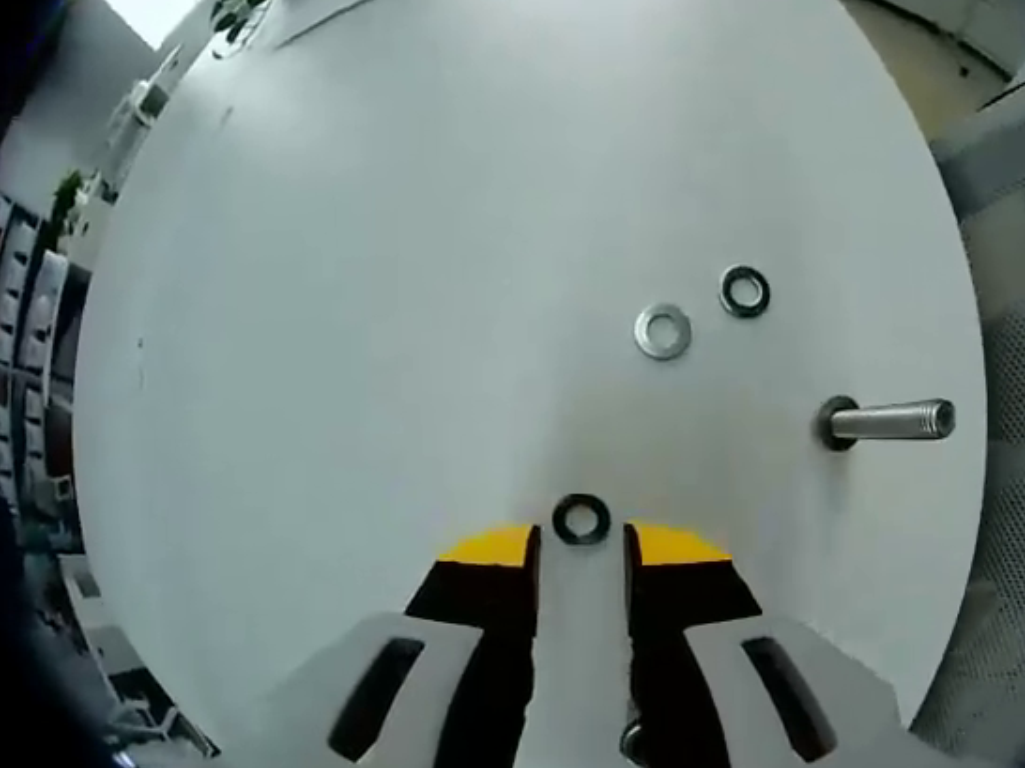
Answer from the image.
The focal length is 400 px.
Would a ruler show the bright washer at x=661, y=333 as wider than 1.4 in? No
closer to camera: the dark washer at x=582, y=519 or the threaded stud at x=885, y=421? threaded stud
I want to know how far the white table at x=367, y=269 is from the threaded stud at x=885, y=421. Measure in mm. 199
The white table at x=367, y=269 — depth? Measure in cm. 15.6
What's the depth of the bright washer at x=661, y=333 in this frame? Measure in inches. 5.3
